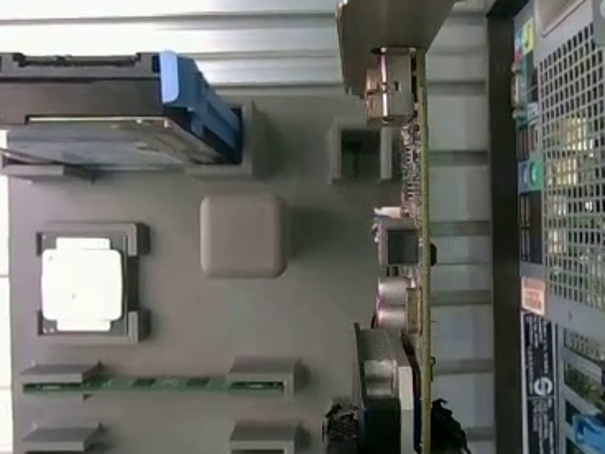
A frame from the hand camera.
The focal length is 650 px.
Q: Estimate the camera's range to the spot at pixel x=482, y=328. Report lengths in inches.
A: 14.3 in
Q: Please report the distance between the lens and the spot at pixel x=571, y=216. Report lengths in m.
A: 0.270 m
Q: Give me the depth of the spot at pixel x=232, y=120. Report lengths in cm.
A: 31.8 cm
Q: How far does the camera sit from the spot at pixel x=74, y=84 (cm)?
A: 21.8 cm
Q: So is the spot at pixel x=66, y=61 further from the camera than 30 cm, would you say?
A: no
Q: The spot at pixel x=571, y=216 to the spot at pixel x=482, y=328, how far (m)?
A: 0.113 m
